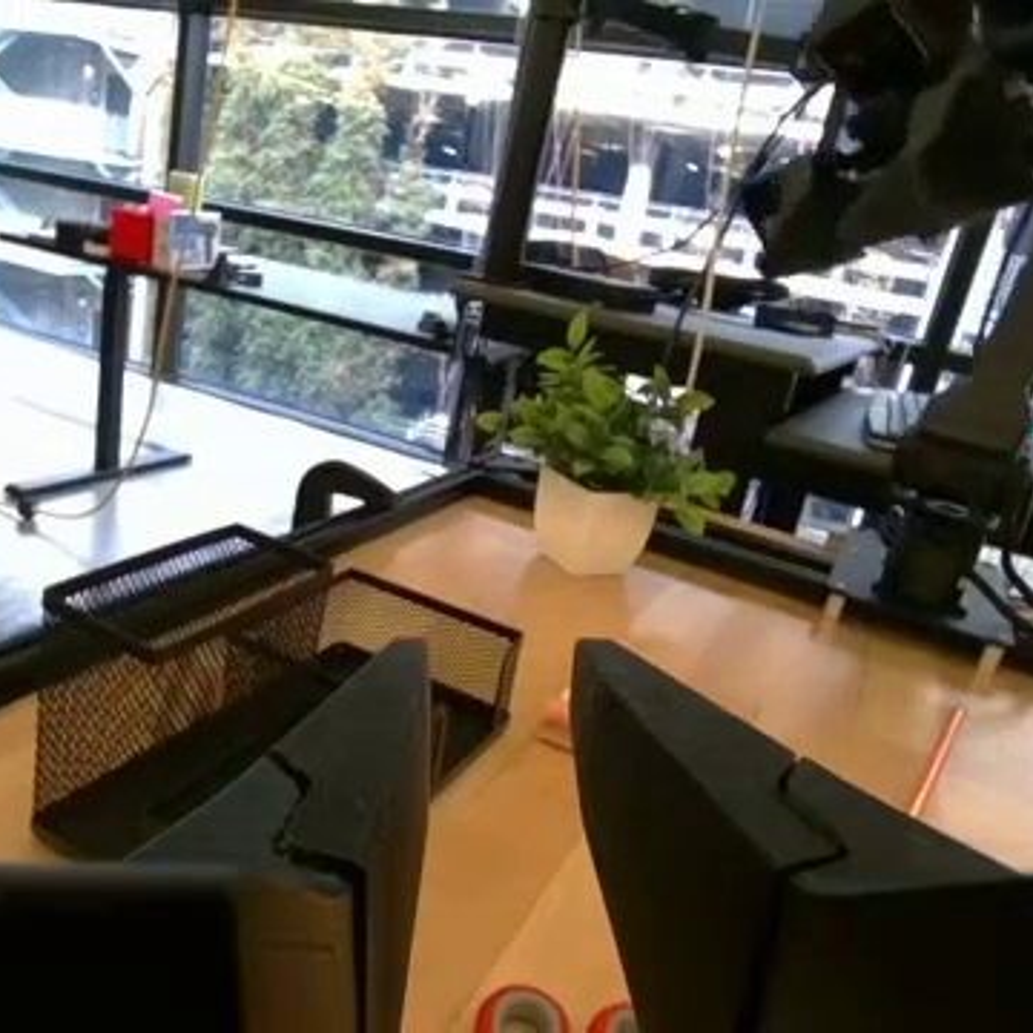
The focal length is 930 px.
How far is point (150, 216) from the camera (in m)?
2.352
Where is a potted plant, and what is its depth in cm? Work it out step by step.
Position in the image: (601, 428)
Edges: (537, 530), (672, 386)
Span in the image = √((672 − 537)² + (530 − 386)²) = 197 px
Real span ≈ 14.3 cm
Distance = focal length × real span / span in the image = 930 × 14.3 / 197 = 67.5 cm
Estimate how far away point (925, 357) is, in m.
2.862
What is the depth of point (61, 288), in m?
4.209
